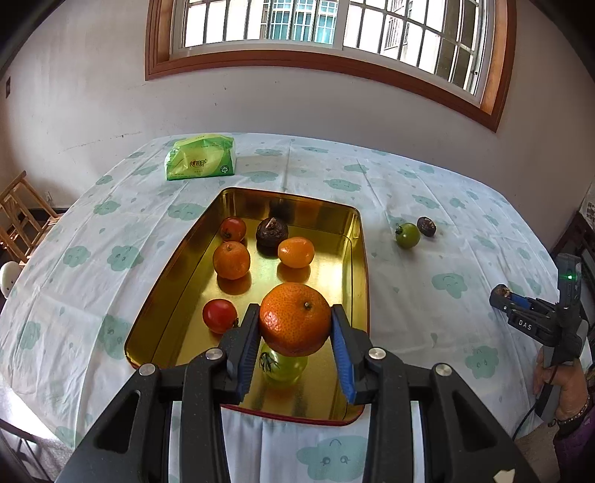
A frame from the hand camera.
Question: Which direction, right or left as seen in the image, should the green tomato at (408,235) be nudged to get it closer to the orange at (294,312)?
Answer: Left

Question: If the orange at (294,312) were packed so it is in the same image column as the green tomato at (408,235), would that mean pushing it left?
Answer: No

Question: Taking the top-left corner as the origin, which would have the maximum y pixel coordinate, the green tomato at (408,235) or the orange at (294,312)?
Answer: The orange

